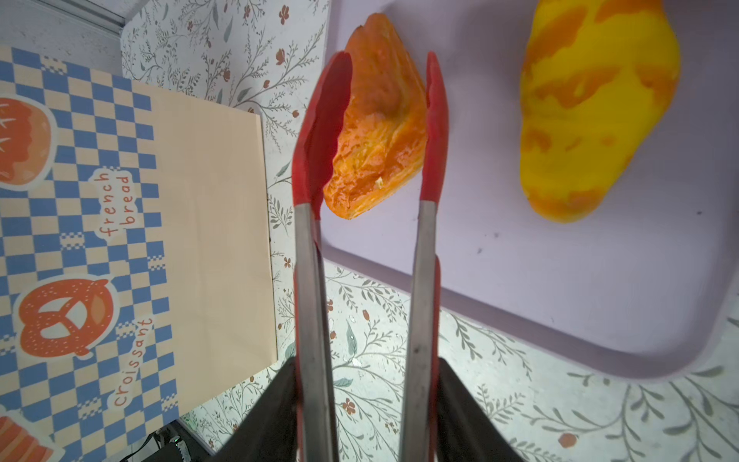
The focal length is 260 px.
what is the distance from camera to the spot at pixel <373, 184> minus the distance to the spot at pixel <654, 178>
(Unit: centimeters) -> 6.7 centimeters
Calculate the distance from the spot at pixel <85, 182> to the spot at pixel <162, 141>. (Unit: centimeters) -> 6.2 centimeters
depth of the spot at pixel <407, 54>
(Unit: centimeters) -> 18.8 centimeters
How much is the distance from the spot at pixel <373, 184> to the spot at pixel <654, 178> (centimeters)? -> 16.1 centimeters
Tell me how far into the scene the spot at pixel <162, 141> sits, measured from the camera. (Unit: centimeters) -> 23.2 centimeters
camera to the spot at pixel <85, 182> longer than camera to the spot at pixel <588, 32>? Write 1 for yes and 0 for no. -> 1
